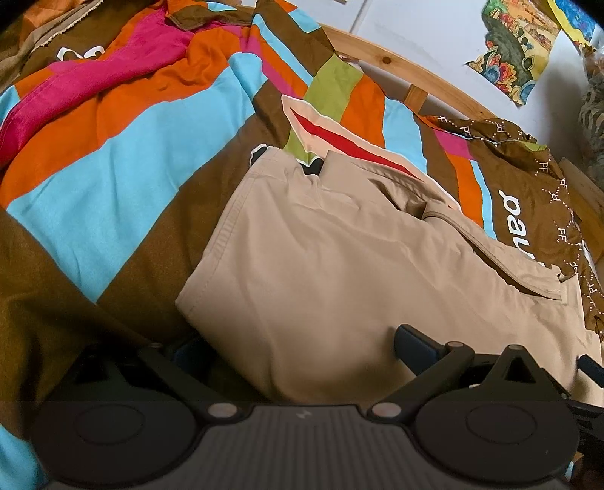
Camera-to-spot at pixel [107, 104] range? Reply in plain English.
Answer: By my estimate, the spot at pixel [107, 104] is 13.3 centimetres from the camera.
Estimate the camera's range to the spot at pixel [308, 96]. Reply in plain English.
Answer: The photo places the spot at pixel [308, 96] at a depth of 38.8 centimetres.
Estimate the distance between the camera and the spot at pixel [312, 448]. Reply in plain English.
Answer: The camera sees the spot at pixel [312, 448] at a depth of 4.7 centimetres.
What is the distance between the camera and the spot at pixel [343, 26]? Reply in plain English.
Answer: In this image, the depth of the spot at pixel [343, 26] is roughly 51.7 centimetres.
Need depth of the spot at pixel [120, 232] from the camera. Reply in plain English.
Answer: Relative to the camera, the spot at pixel [120, 232] sits at a depth of 12.0 centimetres.
